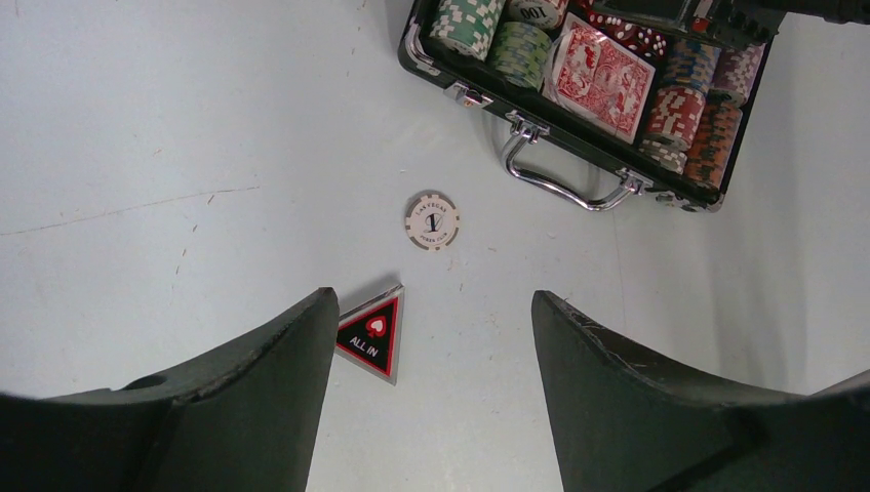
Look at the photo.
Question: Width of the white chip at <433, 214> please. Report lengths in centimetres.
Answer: Approximately 3.9 cm.

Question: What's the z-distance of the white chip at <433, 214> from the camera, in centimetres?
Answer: It's 31.4 cm away.

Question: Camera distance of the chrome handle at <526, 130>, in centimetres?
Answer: That's 30.2 cm.

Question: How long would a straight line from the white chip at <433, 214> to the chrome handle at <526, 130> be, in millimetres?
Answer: Looks like 86 mm.

